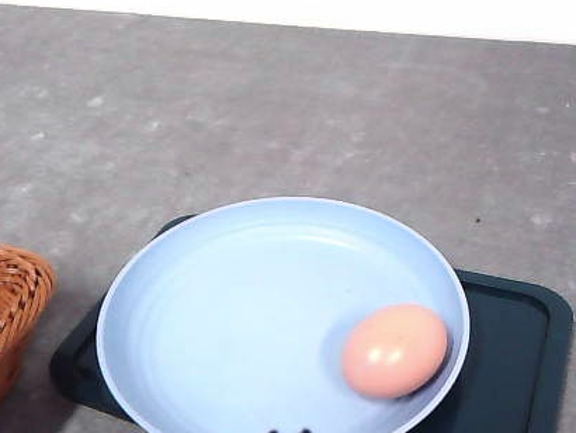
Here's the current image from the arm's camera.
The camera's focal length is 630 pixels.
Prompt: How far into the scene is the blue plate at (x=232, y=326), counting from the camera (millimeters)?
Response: about 365 mm

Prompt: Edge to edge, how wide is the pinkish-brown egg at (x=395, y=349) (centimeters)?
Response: about 5.0 cm

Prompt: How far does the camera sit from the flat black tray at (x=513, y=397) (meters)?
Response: about 0.324 m

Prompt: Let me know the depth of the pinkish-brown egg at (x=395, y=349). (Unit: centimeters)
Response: about 30.1 cm

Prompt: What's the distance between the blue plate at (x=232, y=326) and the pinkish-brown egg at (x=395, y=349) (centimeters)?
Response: about 10.5 cm

